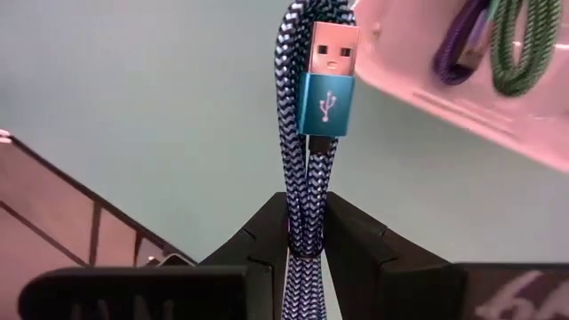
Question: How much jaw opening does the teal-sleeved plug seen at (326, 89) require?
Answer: 0.015 m.

